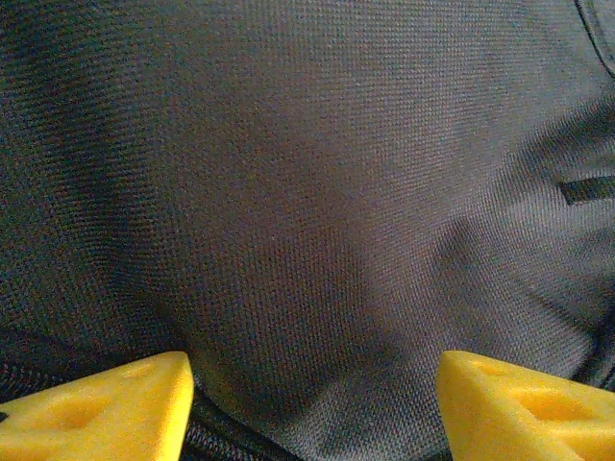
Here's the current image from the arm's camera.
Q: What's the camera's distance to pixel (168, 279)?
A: It's about 90 millimetres away.
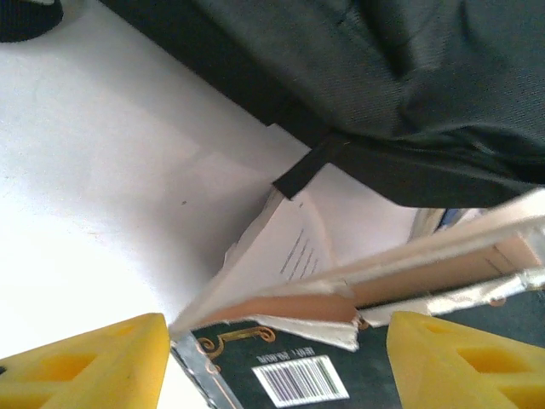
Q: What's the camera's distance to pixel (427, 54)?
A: It's about 132 millimetres away.
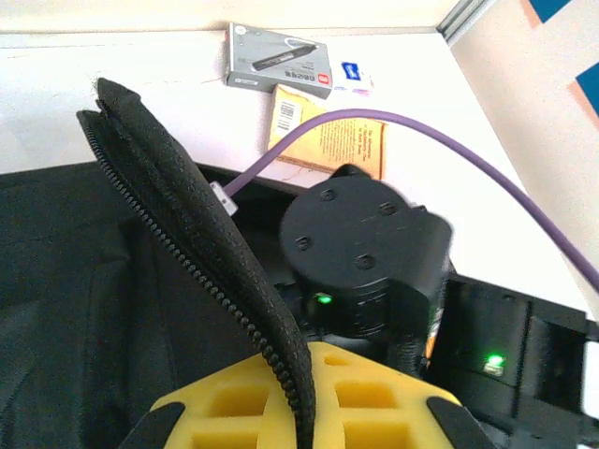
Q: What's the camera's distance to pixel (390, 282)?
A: It's about 134 millimetres away.
